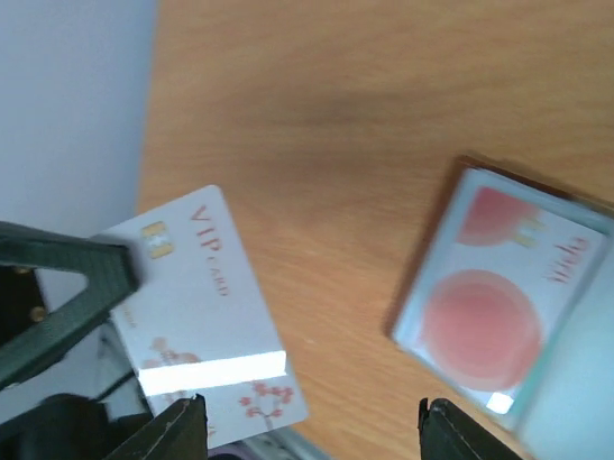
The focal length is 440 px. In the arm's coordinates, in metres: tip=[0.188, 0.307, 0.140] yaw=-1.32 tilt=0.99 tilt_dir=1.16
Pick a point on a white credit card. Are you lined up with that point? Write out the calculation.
White credit card: pixel (196, 330)
Spot straight below the gripper: (547, 370)
Error right in the picture ≈ -0.067 m
Error up in the picture ≈ 0.016 m
Picture right, in the arm's axes = (cos(yaw), sin(yaw)) = (cos(-1.32), sin(-1.32)) = (0.248, -0.969)
Picture up, in the arm's axes = (-sin(yaw), cos(yaw)) = (0.969, 0.248)
Move = error right × picture right + error up × picture up = -0.067 × (0.248, -0.969) + 0.016 × (0.969, 0.248) = (-0.001, 0.069) m
Goal = tip + move = (0.188, 0.307) + (-0.001, 0.069) = (0.187, 0.376) m
Length of the move = √((-0.001)² + 0.069²) = 0.069 m
Lined up (within 0.02 m)? 0.069 ≥ 0.02, so no
